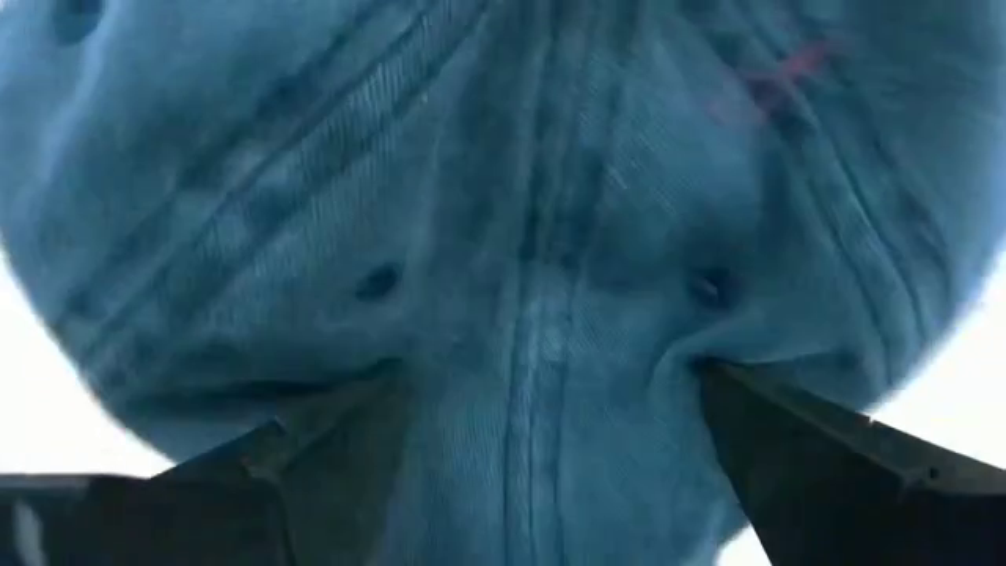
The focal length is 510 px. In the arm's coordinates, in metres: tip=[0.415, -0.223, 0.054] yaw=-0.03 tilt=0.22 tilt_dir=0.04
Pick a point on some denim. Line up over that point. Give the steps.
Denim: at (708, 178)
Going straight down, the gripper lands at: (554, 376)
Gap right in the picture ≈ 0.027 m
Gap up in the picture ≈ 0.042 m
Picture right, in the arm's axes = (cos(yaw), sin(yaw)) = (cos(-0.03), sin(-0.03)) = (1.000, -0.030)
Picture up, in the arm's axes = (-sin(yaw), cos(yaw)) = (0.030, 1.000)
Move = gap right · picture right + gap up · picture up = 0.027 · (1.000, -0.030) + 0.042 · (0.030, 1.000) = (0.028, 0.041) m
Target = tip + move = (0.415, -0.223) + (0.028, 0.041) = (0.443, -0.182) m
Length of the move = √(0.028² + 0.041²) = 0.050 m
Lined up before moving (within 0.02 m)? 0.050 ≥ 0.02, so no
